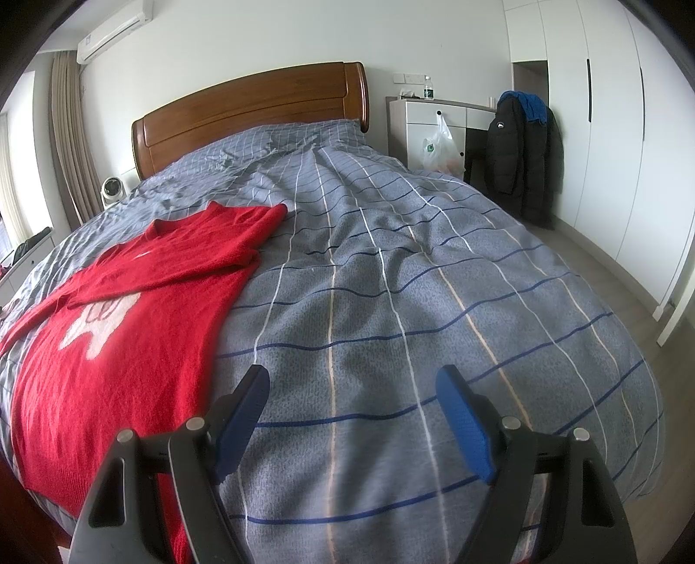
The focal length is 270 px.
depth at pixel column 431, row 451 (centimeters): 11
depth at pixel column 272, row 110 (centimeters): 137
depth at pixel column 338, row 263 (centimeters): 25
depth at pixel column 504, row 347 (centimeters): 14
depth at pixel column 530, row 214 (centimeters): 142
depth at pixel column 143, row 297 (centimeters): 22
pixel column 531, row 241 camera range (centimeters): 23
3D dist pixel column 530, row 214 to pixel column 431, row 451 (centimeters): 185
